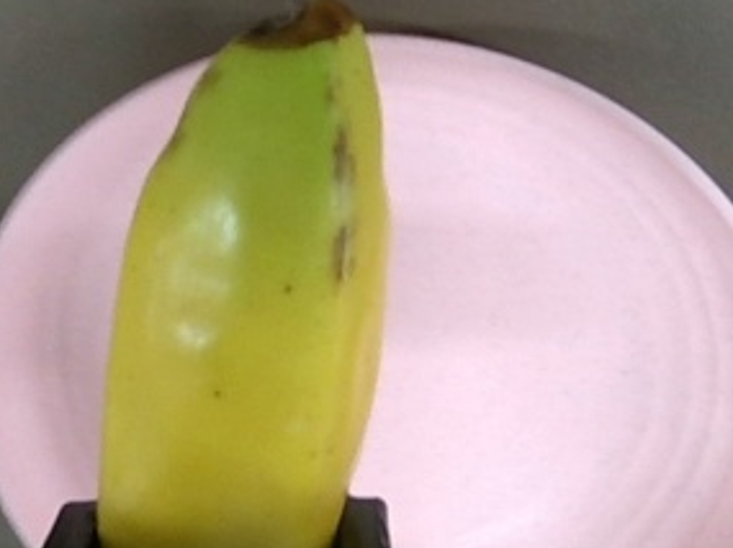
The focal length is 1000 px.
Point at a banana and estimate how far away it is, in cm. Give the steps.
Location: (248, 312)
Opposite edges: (106, 387), (370, 413)
Size in pixels = sqrt((370 - 106)^2 + (413 - 387)^2) = 265 px
Real size ≈ 3.8 cm
Depth = focal length * real size / size in pixels = 1000 * 3.8 / 265 = 14.3 cm
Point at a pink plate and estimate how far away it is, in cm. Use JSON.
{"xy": [579, 454], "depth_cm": 25.6}
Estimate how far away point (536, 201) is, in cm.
23.0
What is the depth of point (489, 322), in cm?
24.5
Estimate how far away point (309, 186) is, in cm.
13.1
